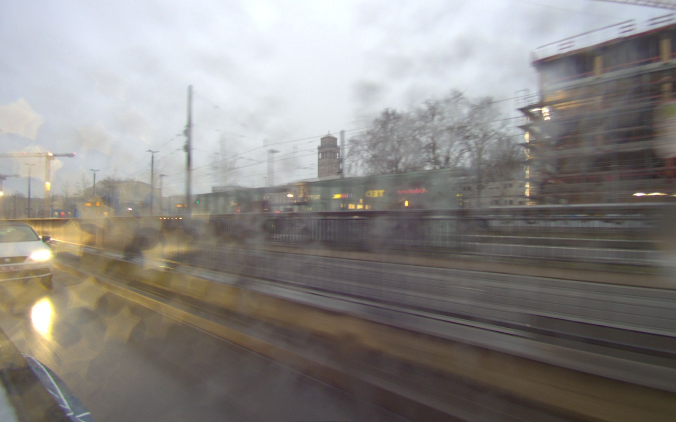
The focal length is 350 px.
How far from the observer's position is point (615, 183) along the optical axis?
35932mm

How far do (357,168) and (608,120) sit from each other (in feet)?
125

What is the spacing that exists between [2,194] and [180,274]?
1115cm

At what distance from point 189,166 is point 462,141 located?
3833 cm

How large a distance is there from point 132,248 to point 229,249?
7.85 m

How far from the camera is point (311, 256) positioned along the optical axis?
40.1ft

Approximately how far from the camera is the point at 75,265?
1077 centimetres

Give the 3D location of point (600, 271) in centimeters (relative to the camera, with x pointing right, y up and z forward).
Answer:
(515, -116, 676)

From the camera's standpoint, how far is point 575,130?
41.4 metres

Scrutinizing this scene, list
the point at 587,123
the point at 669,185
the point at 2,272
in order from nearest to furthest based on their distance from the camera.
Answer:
the point at 2,272, the point at 669,185, the point at 587,123

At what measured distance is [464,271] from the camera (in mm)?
8517

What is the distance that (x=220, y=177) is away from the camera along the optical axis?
19.4 metres

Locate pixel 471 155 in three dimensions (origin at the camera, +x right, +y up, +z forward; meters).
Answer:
(20.36, 7.70, 51.68)

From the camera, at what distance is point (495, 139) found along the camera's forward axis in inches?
2340

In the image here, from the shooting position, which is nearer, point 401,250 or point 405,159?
point 401,250

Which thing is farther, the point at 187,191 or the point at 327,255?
the point at 187,191

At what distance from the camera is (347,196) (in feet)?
47.9

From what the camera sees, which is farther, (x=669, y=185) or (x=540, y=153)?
(x=540, y=153)

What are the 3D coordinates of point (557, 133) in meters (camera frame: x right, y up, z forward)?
(27.30, 9.03, 42.73)

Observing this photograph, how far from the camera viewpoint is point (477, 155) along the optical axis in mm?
59726

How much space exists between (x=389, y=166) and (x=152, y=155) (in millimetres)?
28642

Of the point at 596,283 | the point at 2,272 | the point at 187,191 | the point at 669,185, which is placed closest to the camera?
the point at 596,283

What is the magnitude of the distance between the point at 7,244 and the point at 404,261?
1016 cm
